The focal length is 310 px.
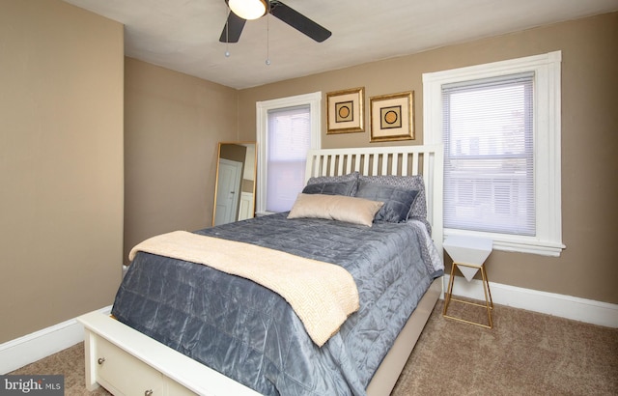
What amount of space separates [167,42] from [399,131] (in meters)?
2.43

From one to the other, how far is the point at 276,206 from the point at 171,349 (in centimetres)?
286

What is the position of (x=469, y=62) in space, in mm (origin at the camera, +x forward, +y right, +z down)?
(2852, 1503, -1268)

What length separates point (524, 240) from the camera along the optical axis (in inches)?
105

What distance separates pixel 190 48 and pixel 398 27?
6.44 ft

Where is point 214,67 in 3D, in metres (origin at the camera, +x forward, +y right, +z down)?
(3.53, -1.09, -1.51)

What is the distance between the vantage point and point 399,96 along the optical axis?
10.5ft

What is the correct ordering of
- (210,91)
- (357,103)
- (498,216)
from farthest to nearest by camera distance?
(210,91) → (357,103) → (498,216)

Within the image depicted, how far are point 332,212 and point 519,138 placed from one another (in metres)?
1.79

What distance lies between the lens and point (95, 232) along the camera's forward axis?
2.40 m

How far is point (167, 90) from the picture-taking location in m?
3.59

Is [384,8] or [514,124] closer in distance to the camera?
[384,8]

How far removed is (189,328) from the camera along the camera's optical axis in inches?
56.1

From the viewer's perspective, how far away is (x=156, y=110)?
3479 mm

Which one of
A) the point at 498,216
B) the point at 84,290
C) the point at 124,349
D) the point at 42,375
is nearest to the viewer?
the point at 124,349

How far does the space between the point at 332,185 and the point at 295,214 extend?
0.50m

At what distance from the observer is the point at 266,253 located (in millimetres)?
1585

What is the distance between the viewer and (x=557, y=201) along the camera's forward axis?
2537 millimetres

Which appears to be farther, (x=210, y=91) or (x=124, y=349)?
(x=210, y=91)

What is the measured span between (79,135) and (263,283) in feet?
6.66

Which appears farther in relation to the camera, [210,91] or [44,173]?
[210,91]

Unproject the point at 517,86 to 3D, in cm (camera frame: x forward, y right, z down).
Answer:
(271, 185, -99)

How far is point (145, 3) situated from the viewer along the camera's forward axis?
2.19 metres
